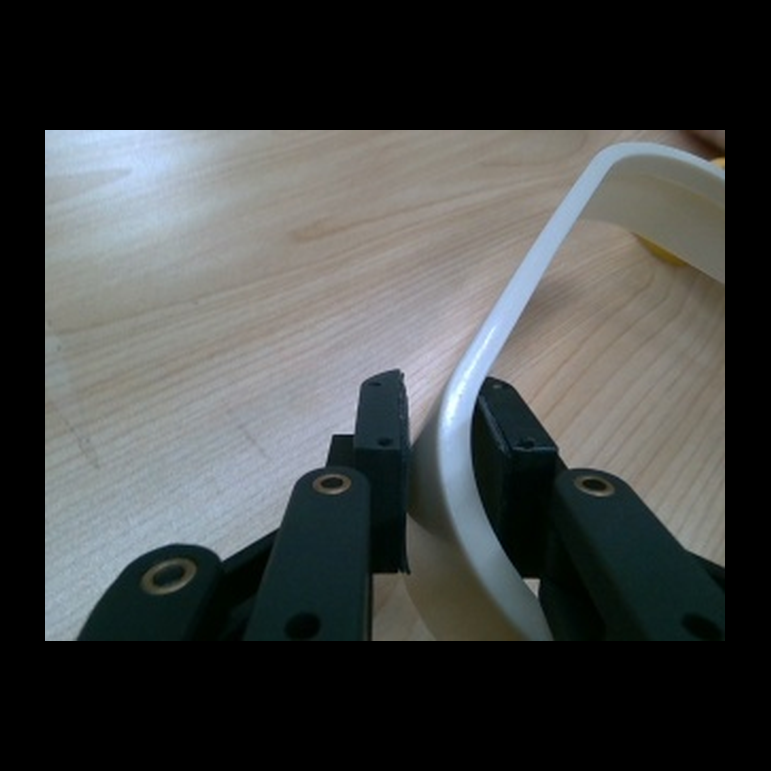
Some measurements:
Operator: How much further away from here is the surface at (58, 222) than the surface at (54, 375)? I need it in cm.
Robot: The surface at (58, 222) sits 2.3 cm further back.
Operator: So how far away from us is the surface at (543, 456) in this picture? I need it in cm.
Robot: Around 7.6 cm.
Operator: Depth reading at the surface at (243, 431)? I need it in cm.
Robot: That's 13.4 cm.
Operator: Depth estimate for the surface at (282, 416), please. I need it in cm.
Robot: I'd estimate 13.9 cm.
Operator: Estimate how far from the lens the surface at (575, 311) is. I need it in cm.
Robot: 19.6 cm, roughly.
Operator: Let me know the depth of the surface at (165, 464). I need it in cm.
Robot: Somewhere near 12.4 cm.
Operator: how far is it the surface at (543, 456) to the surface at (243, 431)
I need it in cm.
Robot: Roughly 8.8 cm in a straight line.
